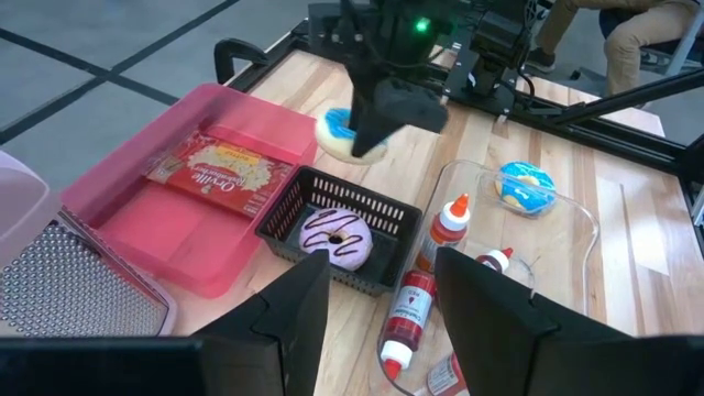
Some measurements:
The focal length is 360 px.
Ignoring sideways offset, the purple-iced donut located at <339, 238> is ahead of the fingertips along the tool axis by 274 mm.
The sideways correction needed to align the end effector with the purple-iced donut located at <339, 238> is 28 mm left.
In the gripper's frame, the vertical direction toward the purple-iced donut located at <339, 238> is down.
